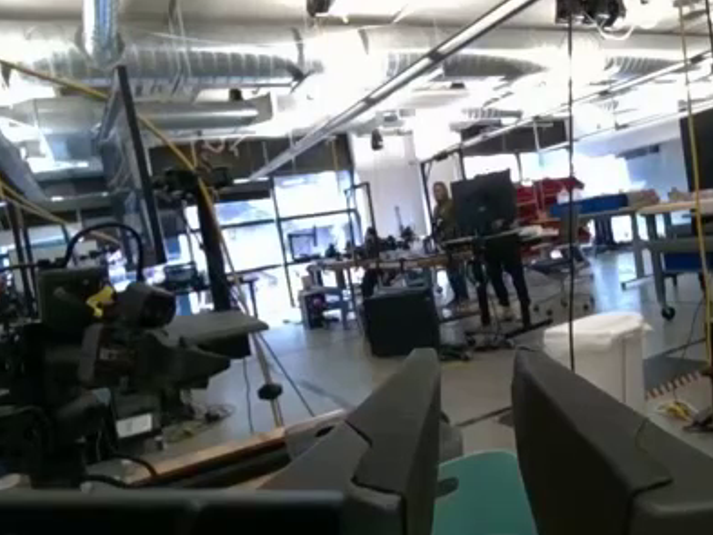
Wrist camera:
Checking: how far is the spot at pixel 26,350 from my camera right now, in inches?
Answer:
25.1 in
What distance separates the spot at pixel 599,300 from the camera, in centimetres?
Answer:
473.1 cm
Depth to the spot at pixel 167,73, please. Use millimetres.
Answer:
4306 mm
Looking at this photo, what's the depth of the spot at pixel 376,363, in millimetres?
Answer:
4601 mm
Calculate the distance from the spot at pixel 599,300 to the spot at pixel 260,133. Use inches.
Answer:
129.7 in
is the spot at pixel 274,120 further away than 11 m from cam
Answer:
no
